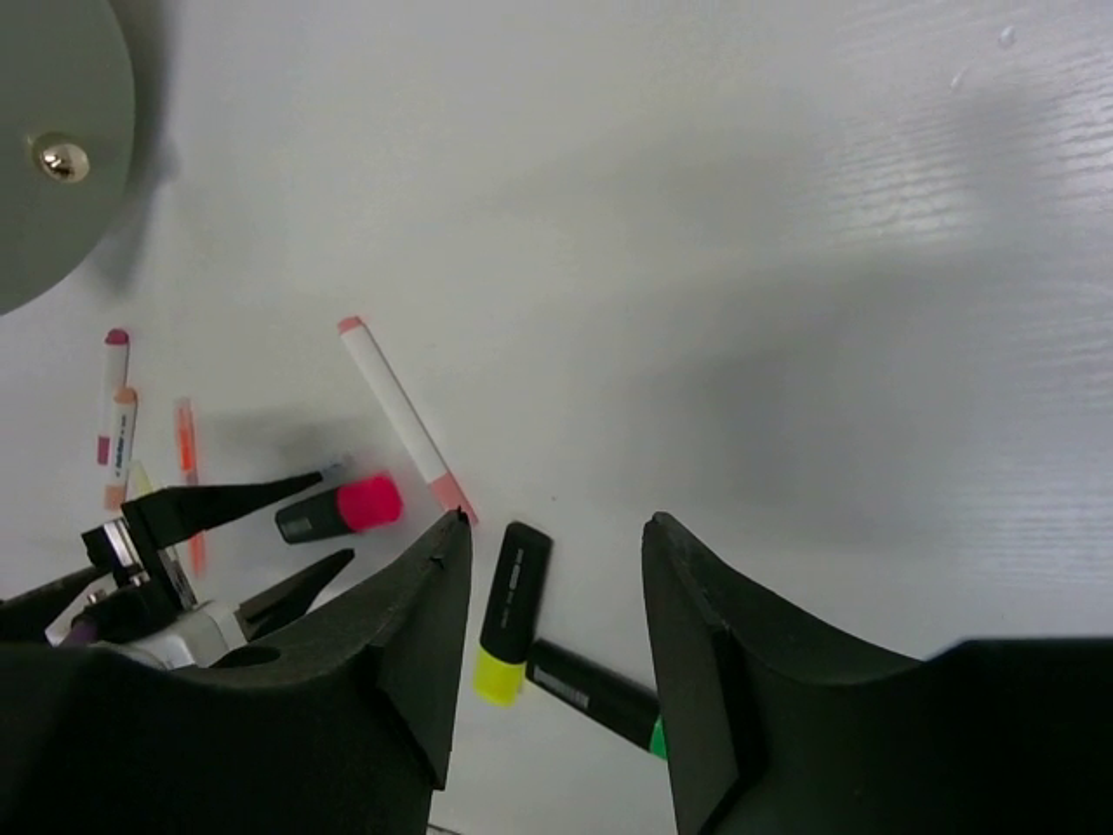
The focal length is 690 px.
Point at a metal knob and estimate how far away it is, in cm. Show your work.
Location: (59, 157)
Endpoints: (51, 178), (70, 139)
Size in the image = √((70 − 51)² + (178 − 139)²) = 43 px
Actual size ≈ 2.1 cm
Depth = focal length × actual size / size in the image = 690 × 2.1 / 43 = 33.7 cm
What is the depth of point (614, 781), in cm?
35.6
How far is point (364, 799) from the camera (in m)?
0.069
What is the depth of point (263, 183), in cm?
35.0
